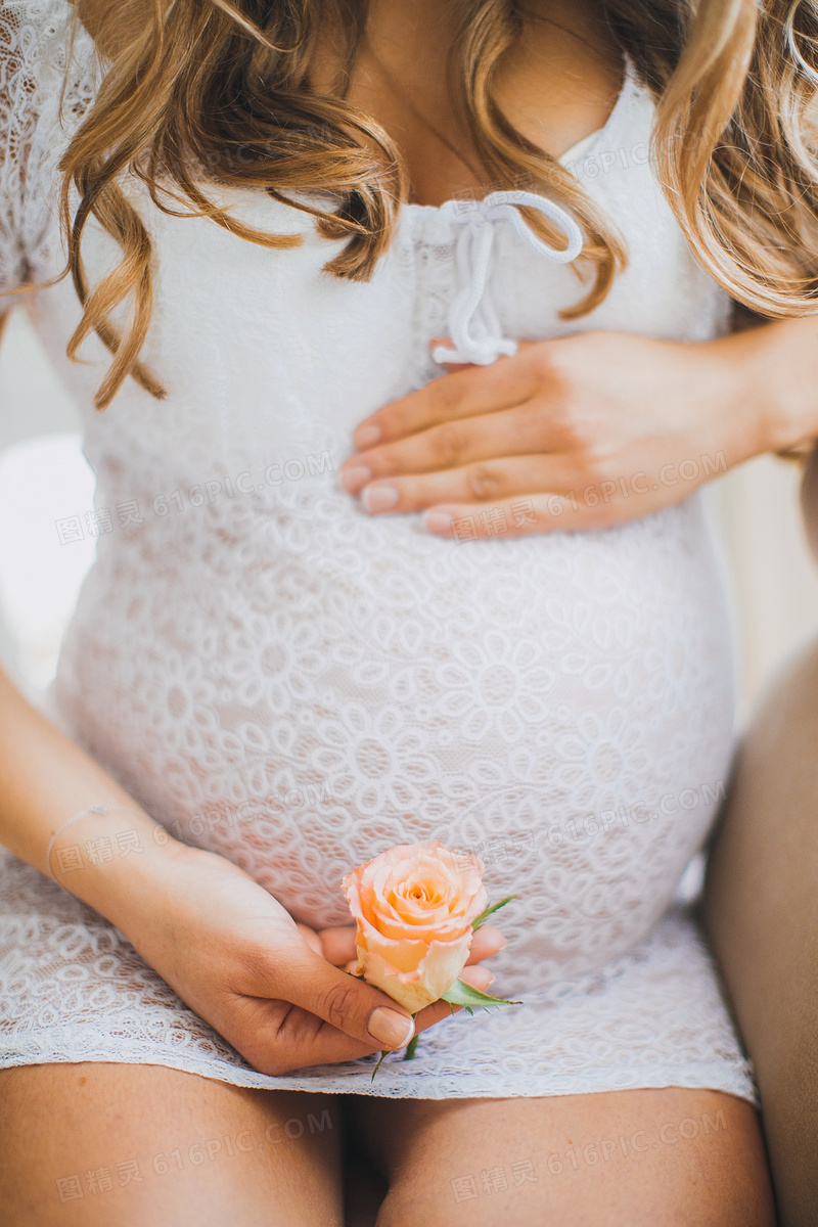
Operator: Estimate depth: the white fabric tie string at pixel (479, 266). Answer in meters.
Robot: 0.489 m
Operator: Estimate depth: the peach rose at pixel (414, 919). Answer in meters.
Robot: 0.375 m
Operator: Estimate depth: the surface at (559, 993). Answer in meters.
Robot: 0.518 m
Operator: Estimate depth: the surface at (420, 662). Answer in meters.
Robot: 0.486 m
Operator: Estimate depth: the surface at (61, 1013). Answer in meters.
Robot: 0.443 m
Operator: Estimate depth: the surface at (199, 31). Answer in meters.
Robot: 0.466 m
